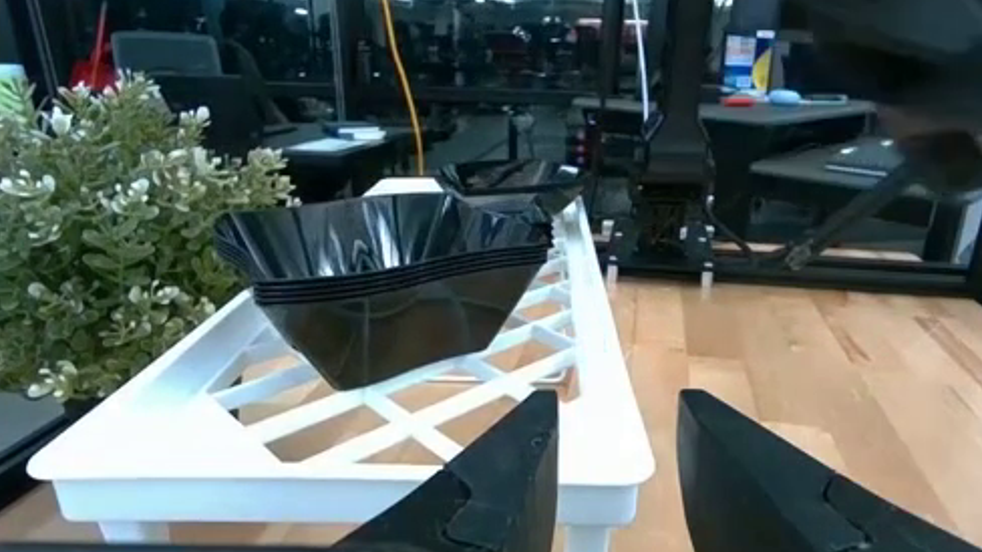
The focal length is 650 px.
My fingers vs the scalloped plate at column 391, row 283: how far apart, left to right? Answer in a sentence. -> The lateral move that lines the hand up with the scalloped plate at column 391, row 283 is 5.6 cm left.
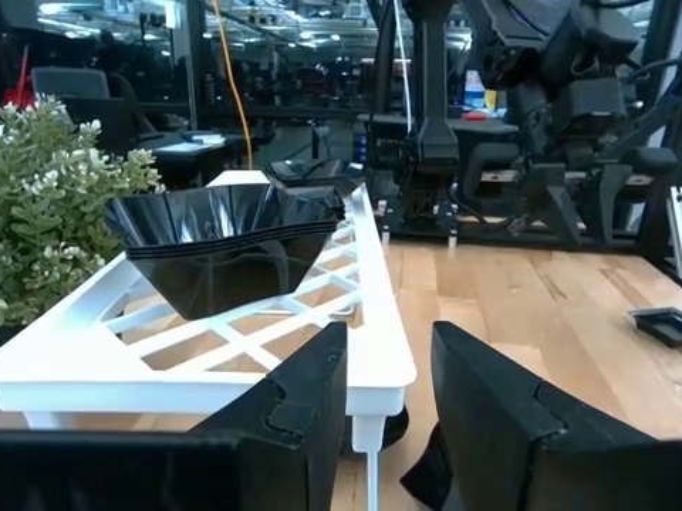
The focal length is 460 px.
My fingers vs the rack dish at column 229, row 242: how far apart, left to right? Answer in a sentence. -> The lateral move that lines the hand up with the rack dish at column 229, row 242 is 5.6 cm left.
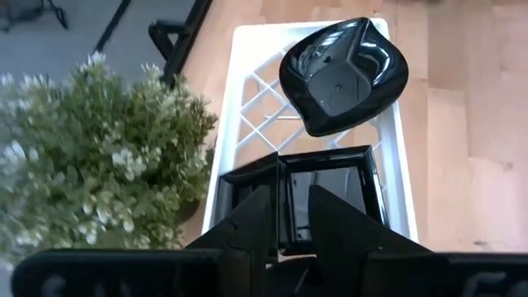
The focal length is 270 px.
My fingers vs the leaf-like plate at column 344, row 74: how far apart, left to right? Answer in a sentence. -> The lateral move that lines the hand up with the leaf-like plate at column 344, row 74 is 4.5 cm right.
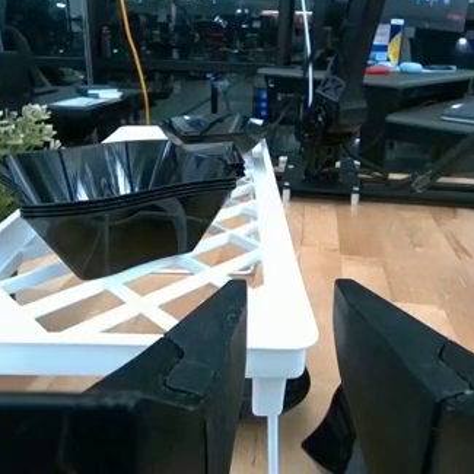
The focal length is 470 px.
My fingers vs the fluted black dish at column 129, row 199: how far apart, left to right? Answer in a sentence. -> The lateral move that lines the hand up with the fluted black dish at column 129, row 199 is 5.5 cm left.
